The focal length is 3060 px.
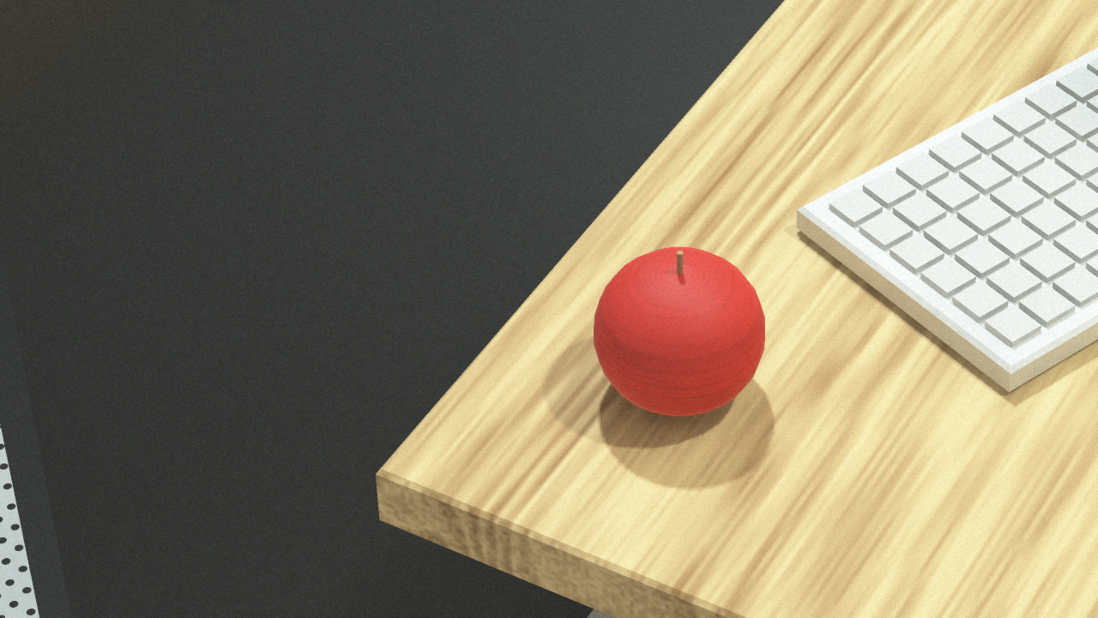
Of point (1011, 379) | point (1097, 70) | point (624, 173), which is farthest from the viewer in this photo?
point (624, 173)

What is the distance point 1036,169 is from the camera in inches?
51.42

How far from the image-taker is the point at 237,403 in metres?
1.448

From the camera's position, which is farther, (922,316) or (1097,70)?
(1097,70)

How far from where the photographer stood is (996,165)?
1.309 meters

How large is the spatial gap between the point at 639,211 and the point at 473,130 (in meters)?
0.275

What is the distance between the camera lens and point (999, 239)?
50.13 inches

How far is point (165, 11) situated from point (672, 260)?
246 mm

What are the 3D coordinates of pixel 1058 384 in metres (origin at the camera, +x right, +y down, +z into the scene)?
(0.205, 0.031, 1.232)

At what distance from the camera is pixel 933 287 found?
1.256 meters

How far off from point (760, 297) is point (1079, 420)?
5.69 inches

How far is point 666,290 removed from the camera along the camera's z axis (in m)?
1.188

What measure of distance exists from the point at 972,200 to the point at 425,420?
25.5 centimetres

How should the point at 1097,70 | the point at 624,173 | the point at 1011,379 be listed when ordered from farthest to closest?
the point at 624,173 > the point at 1097,70 > the point at 1011,379

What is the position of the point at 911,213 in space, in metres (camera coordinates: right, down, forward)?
(0.152, -0.040, 1.287)

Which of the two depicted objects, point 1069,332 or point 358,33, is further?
point 358,33

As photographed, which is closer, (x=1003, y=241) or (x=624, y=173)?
(x=1003, y=241)

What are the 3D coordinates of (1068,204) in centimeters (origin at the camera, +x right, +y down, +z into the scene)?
(21.9, -4.4, 128.8)

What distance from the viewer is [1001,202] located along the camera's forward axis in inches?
50.84

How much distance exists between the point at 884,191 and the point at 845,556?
0.648ft

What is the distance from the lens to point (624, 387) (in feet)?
3.937

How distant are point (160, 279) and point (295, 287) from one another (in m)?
0.124

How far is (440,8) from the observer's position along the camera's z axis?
1499 millimetres
